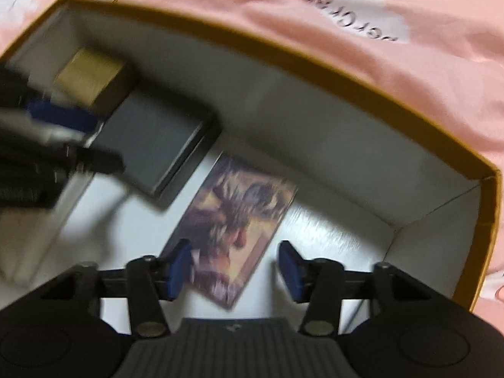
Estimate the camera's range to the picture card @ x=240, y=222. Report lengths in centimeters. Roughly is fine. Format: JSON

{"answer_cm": 18}

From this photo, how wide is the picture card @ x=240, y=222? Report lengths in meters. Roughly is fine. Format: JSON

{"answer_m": 0.06}

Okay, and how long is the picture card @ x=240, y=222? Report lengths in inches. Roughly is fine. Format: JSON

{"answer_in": 3}

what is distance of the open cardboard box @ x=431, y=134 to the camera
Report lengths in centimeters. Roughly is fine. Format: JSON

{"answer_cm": 10}

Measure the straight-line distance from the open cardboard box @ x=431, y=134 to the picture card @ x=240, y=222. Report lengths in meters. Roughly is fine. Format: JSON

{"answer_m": 0.12}

